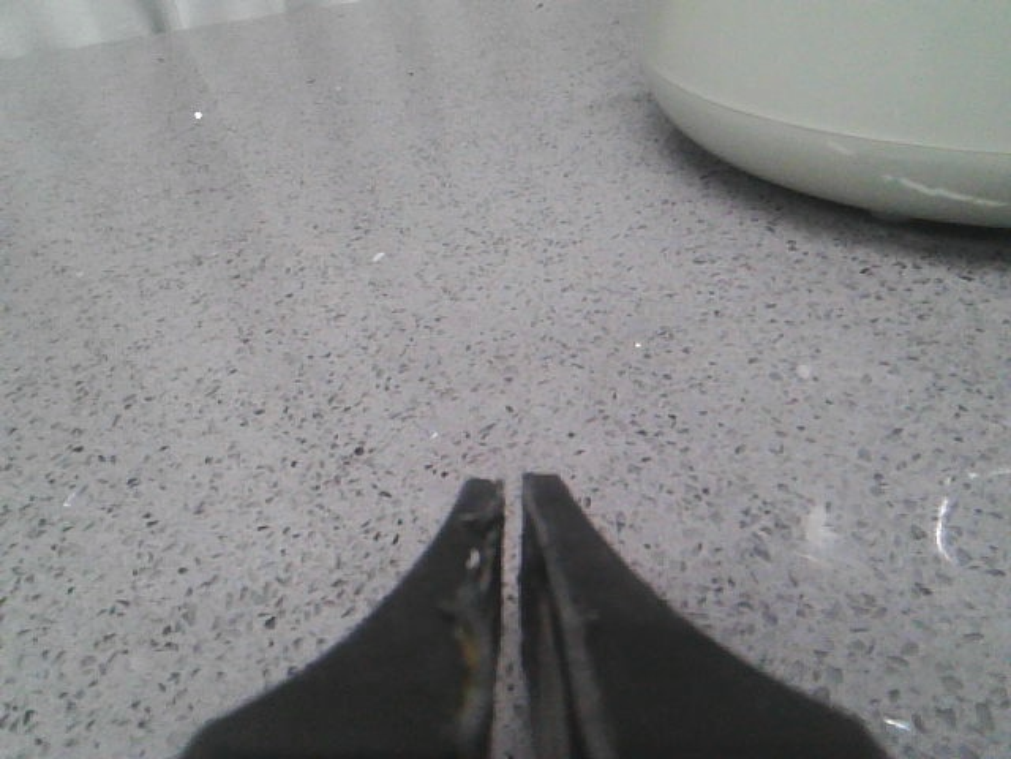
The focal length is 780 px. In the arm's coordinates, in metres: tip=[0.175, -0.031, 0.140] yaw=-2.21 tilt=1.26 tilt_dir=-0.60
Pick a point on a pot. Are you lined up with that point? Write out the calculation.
Pot: at (838, 113)
Where the gripper would land, going straight down: (524, 697)
Gap right in the image ≈ 0.093 m
Gap up in the image ≈ 0.138 m
Image right, in the arm's axes = (cos(yaw), sin(yaw)) = (cos(-2.21), sin(-2.21)) = (-0.597, -0.803)
Image up, in the arm's axes = (-sin(yaw), cos(yaw)) = (0.803, -0.597)
Move = gap right × image right + gap up × image up = 0.093 × (-0.597, -0.803) + 0.138 × (0.803, -0.597) = (0.055, -0.157) m
Goal = tip + move = (0.175, -0.031) + (0.055, -0.157) = (0.230, -0.188) m
Length of the move = √(0.055² + (-0.157)²) = 0.166 m
Lined up (within 0.02 m)? 0.166 ≥ 0.02, so no
